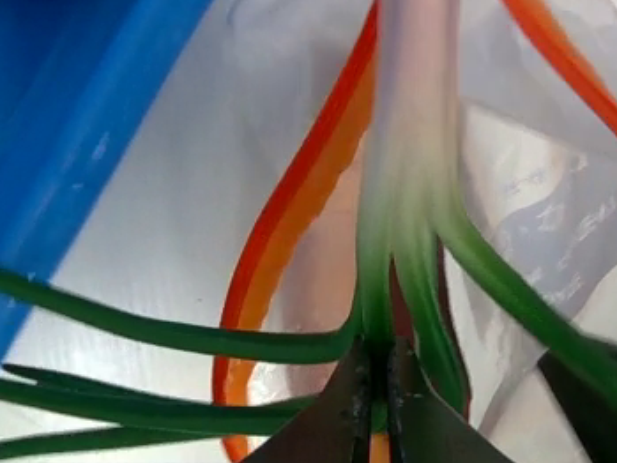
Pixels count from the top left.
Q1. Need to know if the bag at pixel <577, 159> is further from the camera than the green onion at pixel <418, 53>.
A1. Yes.

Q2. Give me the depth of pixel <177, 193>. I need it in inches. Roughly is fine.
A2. 13 inches.

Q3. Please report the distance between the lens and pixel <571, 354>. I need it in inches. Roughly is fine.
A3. 5 inches.

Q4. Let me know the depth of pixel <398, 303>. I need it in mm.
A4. 140 millimeters.

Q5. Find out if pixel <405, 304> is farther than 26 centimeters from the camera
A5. No.

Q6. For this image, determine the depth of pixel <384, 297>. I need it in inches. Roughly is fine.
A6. 5 inches.

